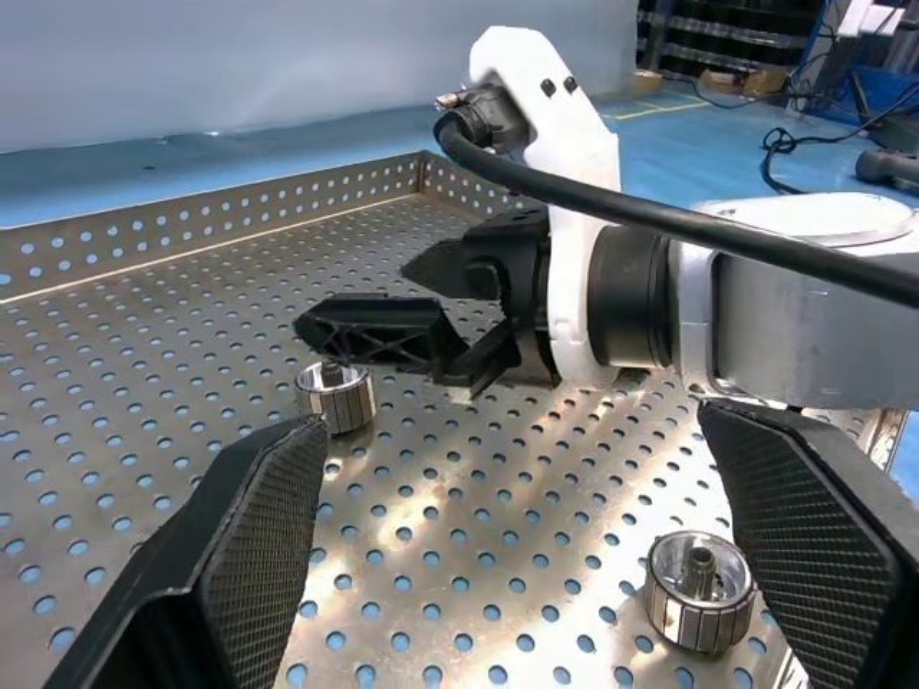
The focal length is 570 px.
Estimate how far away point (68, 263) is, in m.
0.34
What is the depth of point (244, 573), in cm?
6.8
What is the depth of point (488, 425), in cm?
27.4
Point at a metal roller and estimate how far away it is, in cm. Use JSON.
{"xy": [333, 391], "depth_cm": 25.6}
